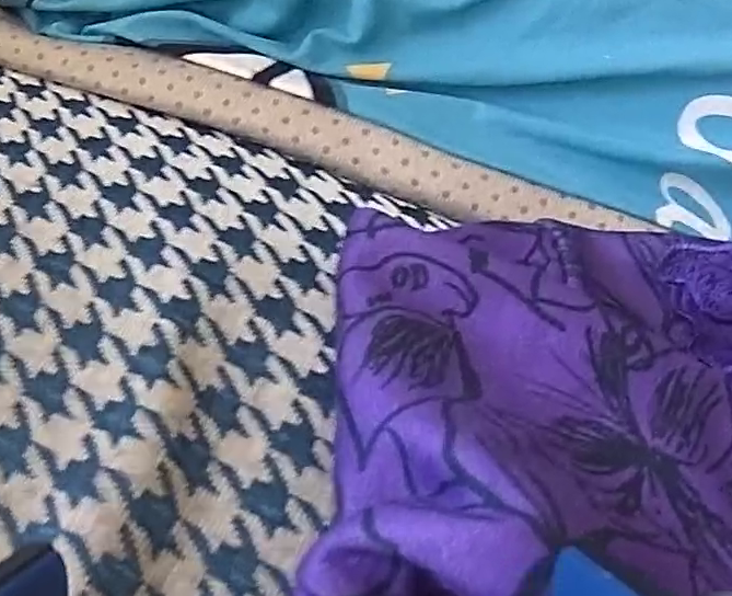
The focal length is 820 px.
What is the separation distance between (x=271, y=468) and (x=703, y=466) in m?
0.127

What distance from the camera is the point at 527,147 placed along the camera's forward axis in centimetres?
33.7

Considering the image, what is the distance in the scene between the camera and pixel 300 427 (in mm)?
235

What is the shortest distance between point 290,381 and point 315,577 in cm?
8.2

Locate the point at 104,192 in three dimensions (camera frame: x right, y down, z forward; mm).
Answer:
(-96, -40, 288)

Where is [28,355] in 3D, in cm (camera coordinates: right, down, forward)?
(-10.0, 1.6, 22.9)

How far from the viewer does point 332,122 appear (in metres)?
0.332

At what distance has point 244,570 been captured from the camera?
199 millimetres

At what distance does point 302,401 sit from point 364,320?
33 mm

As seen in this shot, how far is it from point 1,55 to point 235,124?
0.119 meters

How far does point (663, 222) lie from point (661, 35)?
80mm

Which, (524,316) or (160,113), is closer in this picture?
(524,316)

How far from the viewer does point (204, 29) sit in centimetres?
34.6

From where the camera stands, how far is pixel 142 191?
0.960ft

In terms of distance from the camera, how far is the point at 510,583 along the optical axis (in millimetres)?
157

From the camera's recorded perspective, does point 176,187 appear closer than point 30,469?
No

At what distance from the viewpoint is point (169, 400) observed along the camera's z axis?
223 mm

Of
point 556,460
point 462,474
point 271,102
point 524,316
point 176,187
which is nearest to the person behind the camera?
point 462,474

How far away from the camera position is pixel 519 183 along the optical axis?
330mm

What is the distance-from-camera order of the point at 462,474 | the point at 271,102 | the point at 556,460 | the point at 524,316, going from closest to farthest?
the point at 462,474, the point at 556,460, the point at 524,316, the point at 271,102

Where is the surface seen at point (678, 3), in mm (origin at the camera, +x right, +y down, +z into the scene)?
(133, -126, 313)

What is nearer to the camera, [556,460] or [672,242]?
[556,460]

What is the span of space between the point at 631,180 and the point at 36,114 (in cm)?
25.3
